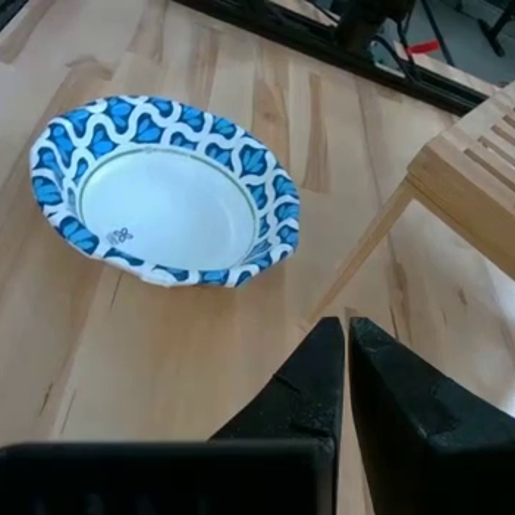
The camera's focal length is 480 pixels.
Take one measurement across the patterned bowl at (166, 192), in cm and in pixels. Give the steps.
Real size: about 17.1 cm
Edges: (34, 144), (297, 241)
Size in the image = sqrt((297 - 34)^2 + (241 - 144)^2) = 280 px
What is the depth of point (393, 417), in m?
0.073
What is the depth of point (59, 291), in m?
0.286
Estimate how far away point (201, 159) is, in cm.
38.2
